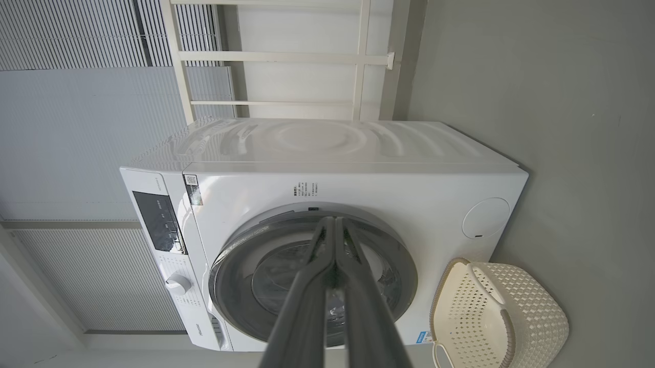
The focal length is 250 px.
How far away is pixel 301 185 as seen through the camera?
1.526 ft

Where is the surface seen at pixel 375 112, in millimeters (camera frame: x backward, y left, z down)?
(-1206, -234, -337)

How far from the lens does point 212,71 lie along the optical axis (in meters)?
1.074

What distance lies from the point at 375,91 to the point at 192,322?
1.114 meters

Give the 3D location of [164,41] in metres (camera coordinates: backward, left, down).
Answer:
(-1.022, 0.680, -0.594)

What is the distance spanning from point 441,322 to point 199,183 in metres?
0.670

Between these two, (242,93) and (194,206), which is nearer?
(194,206)

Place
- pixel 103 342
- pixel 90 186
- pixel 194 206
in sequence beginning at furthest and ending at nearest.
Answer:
pixel 103 342 → pixel 90 186 → pixel 194 206

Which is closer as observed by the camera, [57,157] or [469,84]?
[469,84]

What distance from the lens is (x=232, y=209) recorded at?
0.482m

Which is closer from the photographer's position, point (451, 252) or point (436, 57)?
point (451, 252)

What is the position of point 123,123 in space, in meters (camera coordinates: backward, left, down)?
(-1.168, 0.972, -0.281)

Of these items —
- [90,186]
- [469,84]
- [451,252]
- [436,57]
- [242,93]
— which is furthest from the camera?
[90,186]

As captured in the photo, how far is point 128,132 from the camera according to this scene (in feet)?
3.904

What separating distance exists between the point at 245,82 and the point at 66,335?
2347 millimetres

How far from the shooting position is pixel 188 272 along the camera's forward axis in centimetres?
56.6

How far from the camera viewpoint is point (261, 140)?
583mm

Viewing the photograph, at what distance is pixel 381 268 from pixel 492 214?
25.9 centimetres

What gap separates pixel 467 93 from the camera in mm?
726

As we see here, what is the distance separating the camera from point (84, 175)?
1.275 m

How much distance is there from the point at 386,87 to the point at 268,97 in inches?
21.09

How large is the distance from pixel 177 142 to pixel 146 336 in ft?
7.102

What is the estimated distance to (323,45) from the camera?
109.3 centimetres
